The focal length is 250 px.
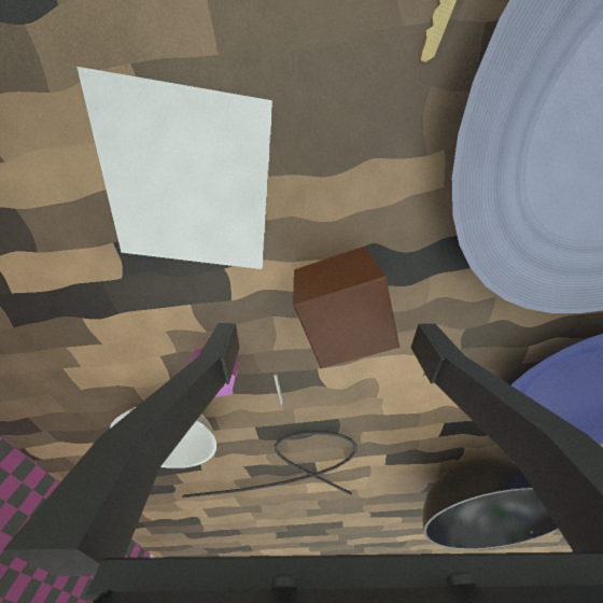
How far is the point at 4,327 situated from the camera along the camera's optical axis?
0.648ft

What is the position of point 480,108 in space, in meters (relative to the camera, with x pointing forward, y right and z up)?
(0.117, 0.085, 0.091)

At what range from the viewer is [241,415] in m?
0.26

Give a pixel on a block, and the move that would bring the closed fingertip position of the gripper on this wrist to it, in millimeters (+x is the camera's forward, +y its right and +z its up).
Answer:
(345, 308), offset (7, 11, 14)

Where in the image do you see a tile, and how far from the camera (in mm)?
(182, 167), 140 mm

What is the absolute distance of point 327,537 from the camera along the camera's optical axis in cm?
43.2

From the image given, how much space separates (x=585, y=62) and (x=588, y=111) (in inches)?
0.89

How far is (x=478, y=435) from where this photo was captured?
28.3 cm

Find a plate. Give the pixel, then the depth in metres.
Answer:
[571, 386], 0.237 metres

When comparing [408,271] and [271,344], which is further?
[271,344]

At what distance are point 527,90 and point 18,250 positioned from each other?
0.31 metres

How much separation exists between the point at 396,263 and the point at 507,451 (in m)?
0.12

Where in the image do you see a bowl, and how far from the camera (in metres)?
(487,512), 0.340 metres

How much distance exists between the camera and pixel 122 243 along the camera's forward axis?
162 millimetres

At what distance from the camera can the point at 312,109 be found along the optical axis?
13.0 centimetres

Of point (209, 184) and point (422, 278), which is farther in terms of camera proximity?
point (422, 278)

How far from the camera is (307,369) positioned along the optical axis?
0.23m

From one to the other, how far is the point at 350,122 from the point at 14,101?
0.17 meters

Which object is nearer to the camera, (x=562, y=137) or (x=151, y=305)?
(x=562, y=137)

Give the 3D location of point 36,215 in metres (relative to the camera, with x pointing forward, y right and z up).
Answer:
(0.155, -0.165, 0.053)

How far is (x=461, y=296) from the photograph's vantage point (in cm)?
18.9
